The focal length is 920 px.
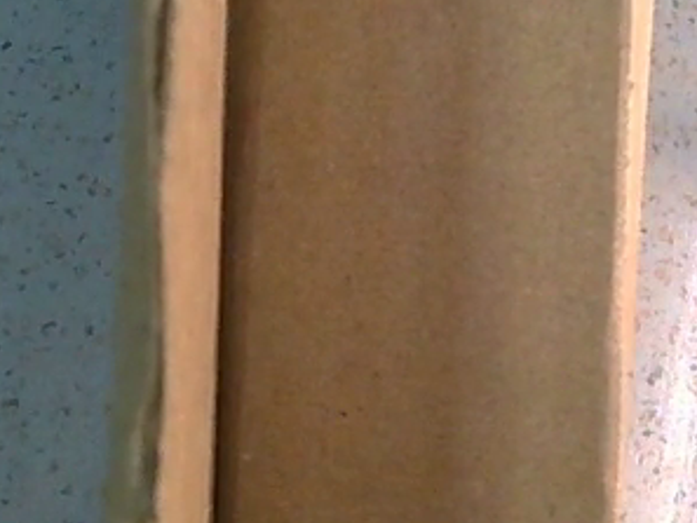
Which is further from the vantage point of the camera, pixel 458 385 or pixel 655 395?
pixel 655 395

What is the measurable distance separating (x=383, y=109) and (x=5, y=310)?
0.19m

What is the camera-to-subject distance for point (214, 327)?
7.7 centimetres

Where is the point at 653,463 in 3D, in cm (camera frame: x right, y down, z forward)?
(8.5, 5.6, 24.8)

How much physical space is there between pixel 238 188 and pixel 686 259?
0.683 ft

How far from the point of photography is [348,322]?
0.253 ft

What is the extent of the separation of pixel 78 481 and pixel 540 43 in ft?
0.64

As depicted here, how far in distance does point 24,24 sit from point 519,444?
0.733 feet

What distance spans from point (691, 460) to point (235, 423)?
8.09 inches

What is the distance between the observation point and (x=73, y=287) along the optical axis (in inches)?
9.67

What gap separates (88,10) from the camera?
259 mm

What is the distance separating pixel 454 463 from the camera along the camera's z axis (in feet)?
0.25

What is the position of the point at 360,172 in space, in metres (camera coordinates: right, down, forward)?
(0.001, -0.007, 0.078)

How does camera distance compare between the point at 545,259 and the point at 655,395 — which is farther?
the point at 655,395

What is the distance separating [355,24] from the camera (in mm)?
80

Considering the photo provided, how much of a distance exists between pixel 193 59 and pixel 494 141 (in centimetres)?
2.5

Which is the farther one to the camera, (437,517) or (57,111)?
(57,111)

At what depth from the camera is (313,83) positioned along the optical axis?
8.0 centimetres

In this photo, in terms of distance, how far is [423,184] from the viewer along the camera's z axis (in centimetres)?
7.8

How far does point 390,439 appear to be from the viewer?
7.6 centimetres

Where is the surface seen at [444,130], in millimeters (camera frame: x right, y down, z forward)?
(8, -11, 78)
